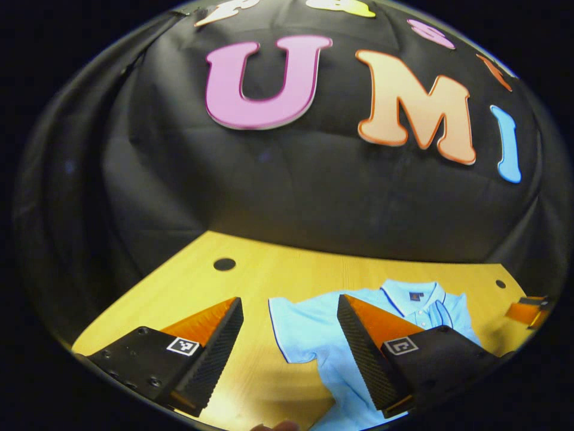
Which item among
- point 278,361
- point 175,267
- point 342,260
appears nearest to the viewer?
point 278,361

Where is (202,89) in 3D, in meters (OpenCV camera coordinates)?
(-0.207, -0.348, 0.335)

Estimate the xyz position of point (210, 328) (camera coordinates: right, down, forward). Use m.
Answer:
(-0.046, 0.075, 0.087)

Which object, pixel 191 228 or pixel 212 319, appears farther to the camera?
pixel 191 228

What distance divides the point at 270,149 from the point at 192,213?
0.948 ft

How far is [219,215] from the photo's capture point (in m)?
0.47

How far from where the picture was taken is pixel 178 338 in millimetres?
65

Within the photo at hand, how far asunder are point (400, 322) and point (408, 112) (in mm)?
427

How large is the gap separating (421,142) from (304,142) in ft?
0.85

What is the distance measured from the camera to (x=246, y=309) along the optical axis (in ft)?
0.92

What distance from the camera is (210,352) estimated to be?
6.5cm

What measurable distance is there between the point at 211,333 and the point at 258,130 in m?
0.40

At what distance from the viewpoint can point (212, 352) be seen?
0.07m

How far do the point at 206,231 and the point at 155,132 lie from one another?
14.33 inches

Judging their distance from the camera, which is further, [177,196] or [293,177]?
[177,196]

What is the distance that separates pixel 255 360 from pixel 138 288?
0.904 ft

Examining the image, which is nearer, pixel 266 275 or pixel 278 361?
pixel 278 361

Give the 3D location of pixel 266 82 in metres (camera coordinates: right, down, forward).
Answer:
(-0.046, -0.325, 0.318)

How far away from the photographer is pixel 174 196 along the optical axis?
1.510ft

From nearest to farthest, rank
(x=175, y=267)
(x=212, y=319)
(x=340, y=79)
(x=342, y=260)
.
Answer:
(x=212, y=319) → (x=340, y=79) → (x=175, y=267) → (x=342, y=260)

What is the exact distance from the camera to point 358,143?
34.1 centimetres

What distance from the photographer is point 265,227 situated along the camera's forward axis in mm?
465

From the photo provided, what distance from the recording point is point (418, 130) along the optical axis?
300mm
